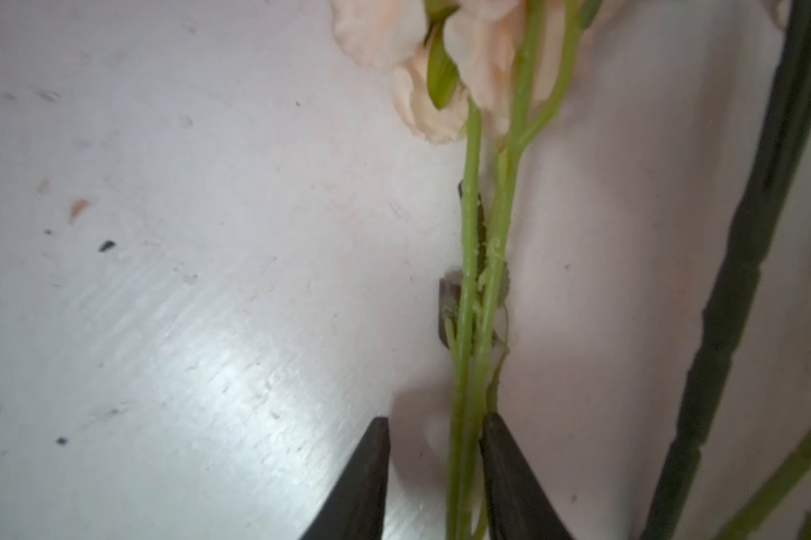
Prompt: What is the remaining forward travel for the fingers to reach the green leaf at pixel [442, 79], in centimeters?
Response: It's 3.4 cm.

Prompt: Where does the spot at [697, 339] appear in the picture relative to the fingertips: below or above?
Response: The spot at [697, 339] appears above the fingertips in the picture.

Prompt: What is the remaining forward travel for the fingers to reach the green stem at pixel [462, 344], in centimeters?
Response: It's 1.2 cm.

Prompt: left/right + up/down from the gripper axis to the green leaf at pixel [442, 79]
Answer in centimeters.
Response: It's 0.3 cm to the right and 8.6 cm up.

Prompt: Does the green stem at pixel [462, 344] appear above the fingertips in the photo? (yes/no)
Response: Yes.

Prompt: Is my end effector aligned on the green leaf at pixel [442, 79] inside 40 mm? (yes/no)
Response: No

